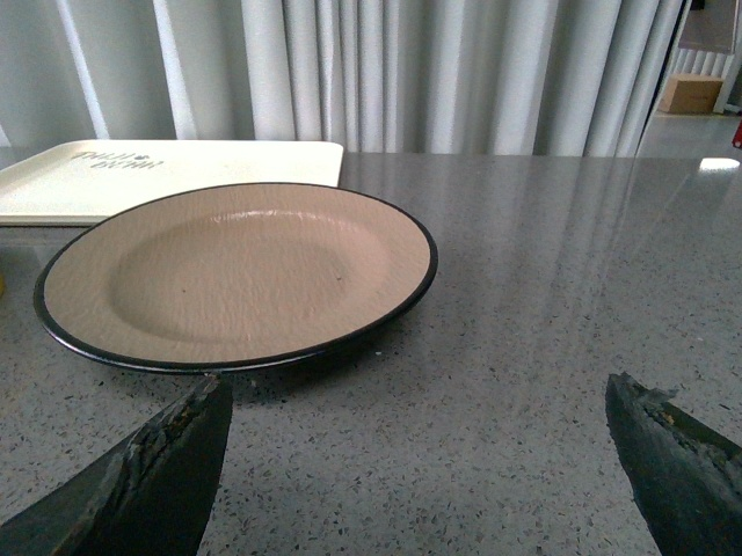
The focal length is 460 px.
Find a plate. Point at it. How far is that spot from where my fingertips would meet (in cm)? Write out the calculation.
Where the fingertips would meet: at (407, 387), depth ≈ 10.0 cm
Plate: at (244, 277), depth ≈ 30.7 cm
Ahead = object depth - fingertip depth = 30.7 - 10.0 = 20.7 cm
Right of the fingertips ≈ -9.3 cm
Down from the fingertips ≈ -2.7 cm
Distance = √(ahead² + right² + down²) = √(20.7² + (-9.3)² + (-2.7)²) = 22.9 cm
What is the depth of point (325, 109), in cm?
64.1
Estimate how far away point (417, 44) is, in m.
0.609
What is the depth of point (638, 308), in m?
0.321
